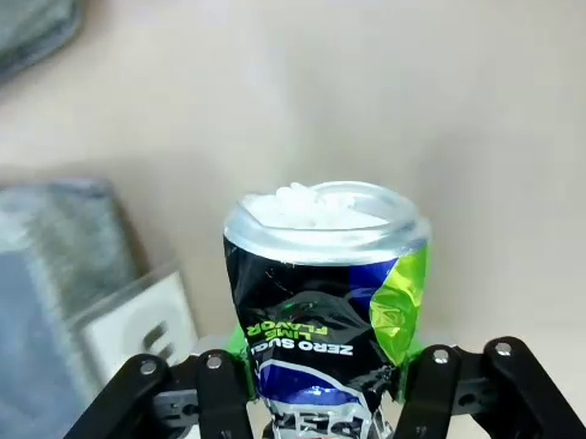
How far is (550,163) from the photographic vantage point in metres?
0.224

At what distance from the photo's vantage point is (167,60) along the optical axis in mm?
214

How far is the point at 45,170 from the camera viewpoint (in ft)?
0.747

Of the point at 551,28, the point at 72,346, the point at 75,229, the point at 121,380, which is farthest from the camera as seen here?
the point at 551,28

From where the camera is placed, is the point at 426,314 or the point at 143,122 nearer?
the point at 143,122

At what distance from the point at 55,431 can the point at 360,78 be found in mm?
317

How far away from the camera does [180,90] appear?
21.8cm

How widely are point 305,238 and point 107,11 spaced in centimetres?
18.2

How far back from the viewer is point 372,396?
0.124 m

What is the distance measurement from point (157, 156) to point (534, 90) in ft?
0.698

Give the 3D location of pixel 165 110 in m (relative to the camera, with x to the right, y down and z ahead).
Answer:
(-0.068, -0.057, 0.220)

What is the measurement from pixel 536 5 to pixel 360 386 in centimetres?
22.2

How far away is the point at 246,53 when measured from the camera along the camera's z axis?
213 millimetres

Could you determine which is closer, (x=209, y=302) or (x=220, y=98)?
(x=220, y=98)

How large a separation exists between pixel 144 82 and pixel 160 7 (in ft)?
0.135

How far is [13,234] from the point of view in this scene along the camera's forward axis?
14.6 cm

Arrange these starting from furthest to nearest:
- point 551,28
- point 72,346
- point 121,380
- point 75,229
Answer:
point 551,28 > point 75,229 > point 72,346 > point 121,380

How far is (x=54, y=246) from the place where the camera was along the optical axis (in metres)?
0.165

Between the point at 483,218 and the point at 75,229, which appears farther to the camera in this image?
the point at 483,218

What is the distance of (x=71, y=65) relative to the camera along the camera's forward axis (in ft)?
0.701

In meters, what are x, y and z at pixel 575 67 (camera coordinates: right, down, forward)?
(0.166, -0.089, 0.209)

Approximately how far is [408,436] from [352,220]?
0.059m

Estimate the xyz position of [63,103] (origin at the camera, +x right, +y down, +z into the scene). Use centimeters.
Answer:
(-13.0, -6.5, 21.9)
